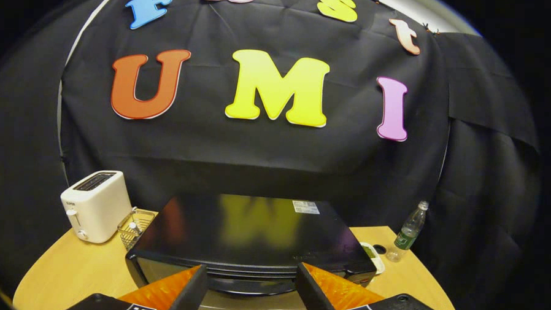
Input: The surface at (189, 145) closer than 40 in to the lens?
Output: yes
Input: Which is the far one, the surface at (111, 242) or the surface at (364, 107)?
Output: the surface at (364, 107)
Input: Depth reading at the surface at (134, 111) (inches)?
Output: 19.7 in
